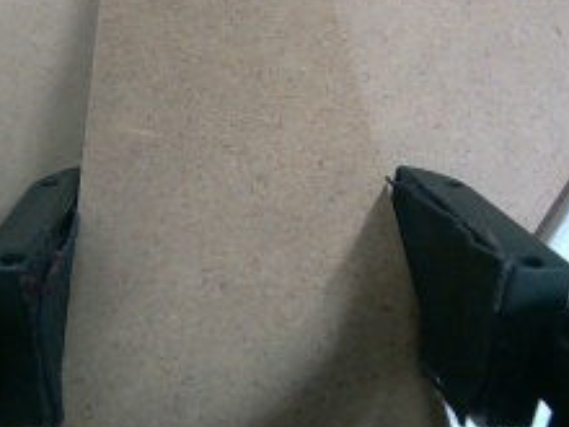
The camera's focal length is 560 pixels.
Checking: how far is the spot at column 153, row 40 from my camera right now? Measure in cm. 9.3 cm
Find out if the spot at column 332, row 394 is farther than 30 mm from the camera Yes
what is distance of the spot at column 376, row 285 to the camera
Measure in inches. 3.5 in
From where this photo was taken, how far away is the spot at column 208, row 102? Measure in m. 0.091 m
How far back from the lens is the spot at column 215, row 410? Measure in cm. 7.7 cm
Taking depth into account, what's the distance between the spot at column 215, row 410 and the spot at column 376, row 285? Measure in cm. 3.0 cm
